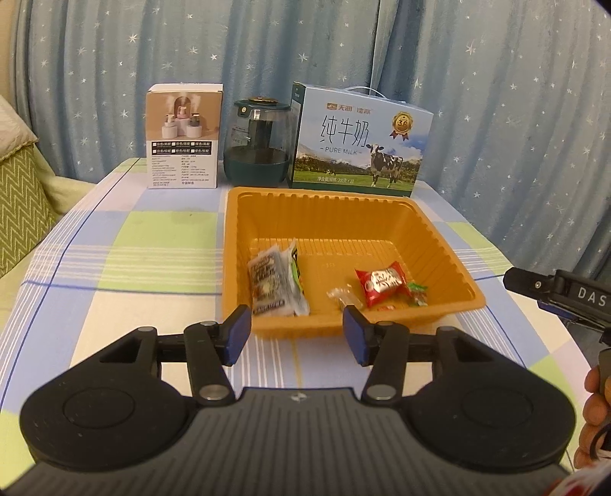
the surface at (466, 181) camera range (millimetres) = 772
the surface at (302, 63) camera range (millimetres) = 702
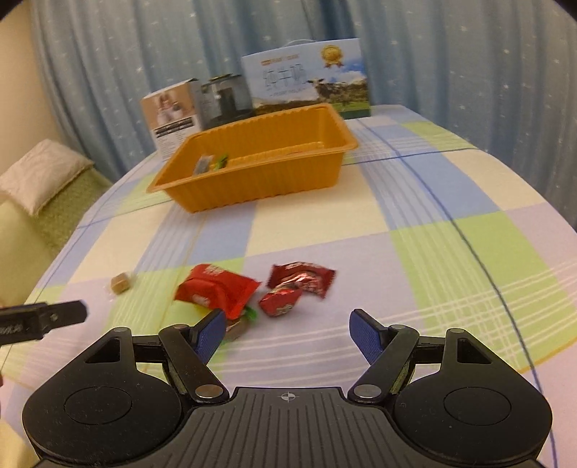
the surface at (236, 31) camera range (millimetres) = 672
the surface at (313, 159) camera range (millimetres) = 303
